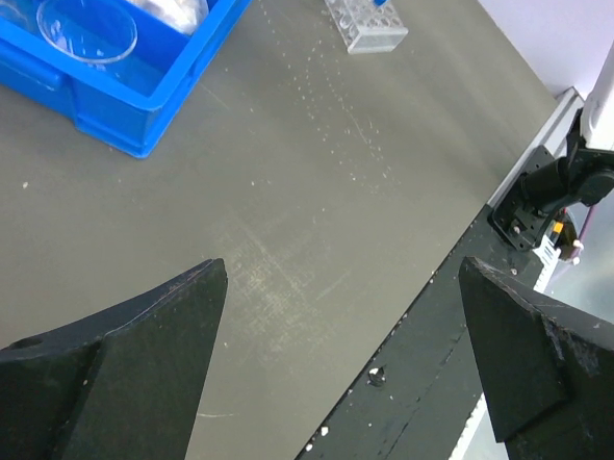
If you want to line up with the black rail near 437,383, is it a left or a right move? Right
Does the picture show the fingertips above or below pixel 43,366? Above
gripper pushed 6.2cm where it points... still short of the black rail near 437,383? Nope
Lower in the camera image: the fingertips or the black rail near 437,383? The black rail near 437,383
